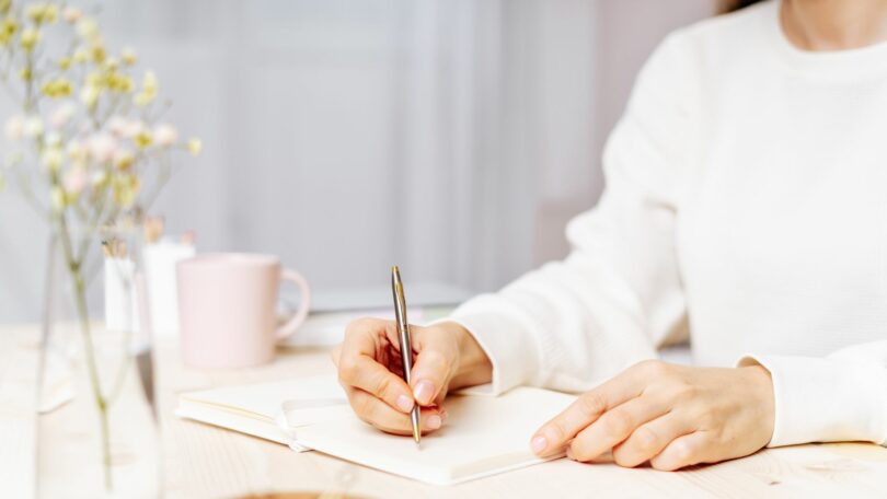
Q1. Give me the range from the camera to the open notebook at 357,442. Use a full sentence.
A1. The distance from the camera to the open notebook at 357,442 comes out to 0.976 metres.

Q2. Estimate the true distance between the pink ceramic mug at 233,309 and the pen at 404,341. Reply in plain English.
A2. Straight-line distance, the pink ceramic mug at 233,309 to the pen at 404,341: 0.300 metres.

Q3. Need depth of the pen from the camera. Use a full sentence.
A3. In this image, the depth of the pen is roughly 1.038 metres.

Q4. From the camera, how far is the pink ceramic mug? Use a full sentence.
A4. From the viewpoint of this photo, the pink ceramic mug is 1.292 metres away.

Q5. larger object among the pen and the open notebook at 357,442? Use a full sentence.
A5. Between the open notebook at 357,442 and the pen, the bigger item is the open notebook.

